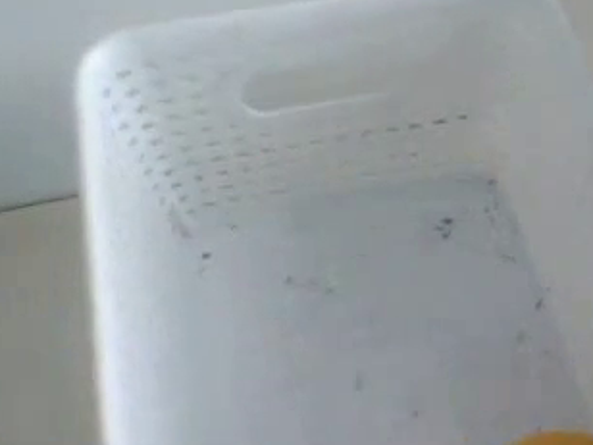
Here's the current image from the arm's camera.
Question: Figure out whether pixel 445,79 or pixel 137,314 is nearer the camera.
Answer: pixel 137,314

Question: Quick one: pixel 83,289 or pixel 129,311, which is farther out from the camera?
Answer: pixel 83,289

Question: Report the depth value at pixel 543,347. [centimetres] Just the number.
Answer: 31.5

